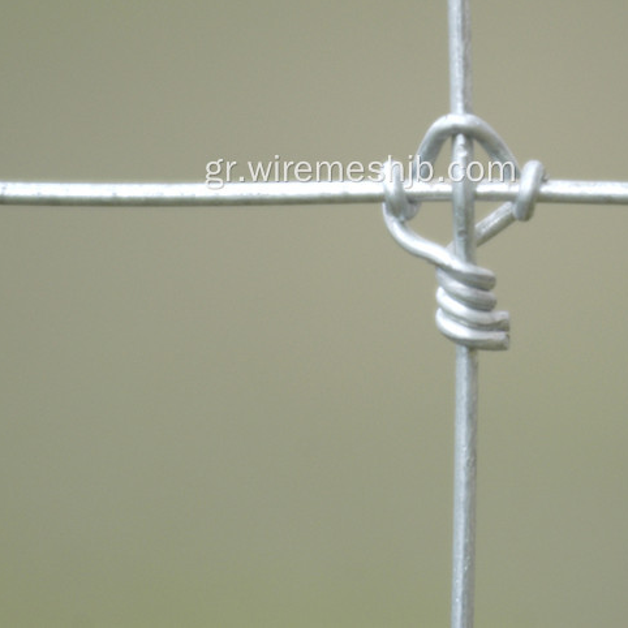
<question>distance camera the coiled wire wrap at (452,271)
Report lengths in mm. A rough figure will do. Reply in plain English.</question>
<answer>The coiled wire wrap at (452,271) sits about 211 mm away.</answer>
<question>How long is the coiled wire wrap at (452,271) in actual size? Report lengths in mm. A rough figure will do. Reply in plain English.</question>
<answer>Probably 28 mm.</answer>
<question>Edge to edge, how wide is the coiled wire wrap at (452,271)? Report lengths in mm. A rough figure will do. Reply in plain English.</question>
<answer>Close to 17 mm.</answer>
